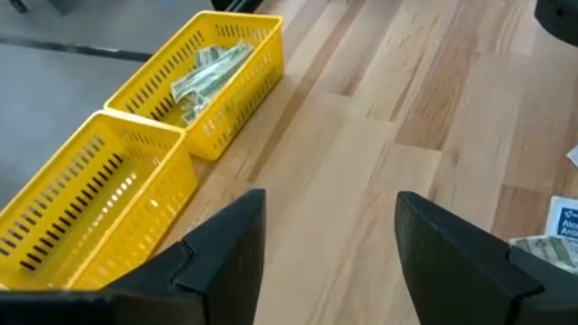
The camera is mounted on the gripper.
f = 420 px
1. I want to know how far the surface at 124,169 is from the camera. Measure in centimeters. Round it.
The depth is 39 centimeters.
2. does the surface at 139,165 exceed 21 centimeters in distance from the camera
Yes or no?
yes
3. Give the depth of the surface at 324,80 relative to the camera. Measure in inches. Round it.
16 inches or so.
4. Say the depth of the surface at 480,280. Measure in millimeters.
67 millimeters, roughly.
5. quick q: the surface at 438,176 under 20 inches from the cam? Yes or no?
yes
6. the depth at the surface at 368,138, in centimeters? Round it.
About 34 centimeters.
